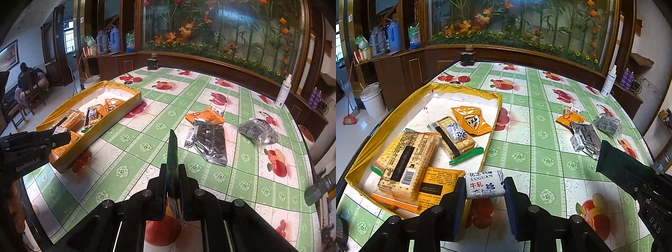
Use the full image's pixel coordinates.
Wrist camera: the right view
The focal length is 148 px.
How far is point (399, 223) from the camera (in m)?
0.062
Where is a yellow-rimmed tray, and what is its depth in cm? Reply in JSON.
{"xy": [467, 90], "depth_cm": 32.7}
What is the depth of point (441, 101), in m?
0.342
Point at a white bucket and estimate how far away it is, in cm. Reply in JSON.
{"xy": [372, 99], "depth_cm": 132.7}
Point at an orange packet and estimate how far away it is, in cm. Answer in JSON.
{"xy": [472, 120], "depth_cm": 27.3}
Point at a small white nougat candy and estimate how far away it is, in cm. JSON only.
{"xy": [484, 185], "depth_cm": 11.1}
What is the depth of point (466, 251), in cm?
13.7
